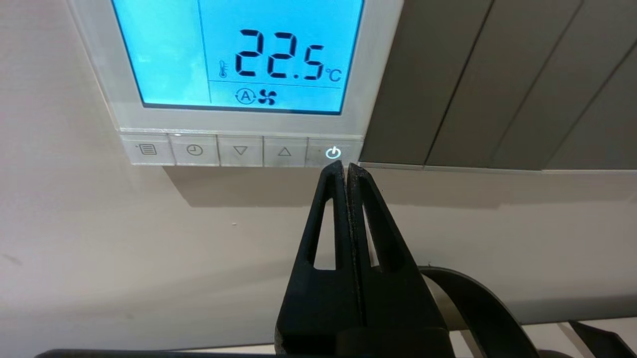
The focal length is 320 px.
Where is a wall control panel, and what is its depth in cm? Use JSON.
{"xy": [371, 64], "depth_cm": 10.4}
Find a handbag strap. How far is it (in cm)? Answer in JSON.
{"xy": [473, 303], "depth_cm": 23.1}
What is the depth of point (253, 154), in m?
0.123
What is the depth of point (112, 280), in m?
0.206
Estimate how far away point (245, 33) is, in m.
0.093
